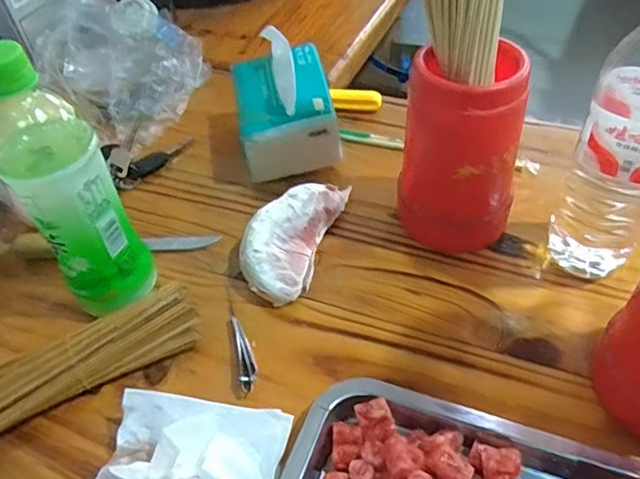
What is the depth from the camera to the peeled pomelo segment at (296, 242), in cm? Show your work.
Opposite edges: (327, 184), (273, 306)
True size across the view ≈ 11.3 cm
Apparent size = √((327 - 273)² + (306 - 184)²) = 133 px
Focal length ≈ 560 px
Depth = focal length × true size / apparent size = 560 × 11.3 / 133 = 47.6 cm
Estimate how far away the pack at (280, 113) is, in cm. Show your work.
Opposite edges: (266, 26), (299, 174)
True size across the view ≈ 14.9 cm
Apparent size = √((299 - 266)² + (174 - 26)²) = 152 px
Depth = focal length × true size / apparent size = 560 × 14.9 / 152 = 54.9 cm
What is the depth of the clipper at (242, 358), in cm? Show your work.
Opposite edges: (235, 317), (245, 393)
True size across the view ≈ 5.6 cm
Apparent size = √((245 - 235)² + (393 - 317)²) = 77 px
Depth = focal length × true size / apparent size = 560 × 5.6 / 77 = 40.7 cm
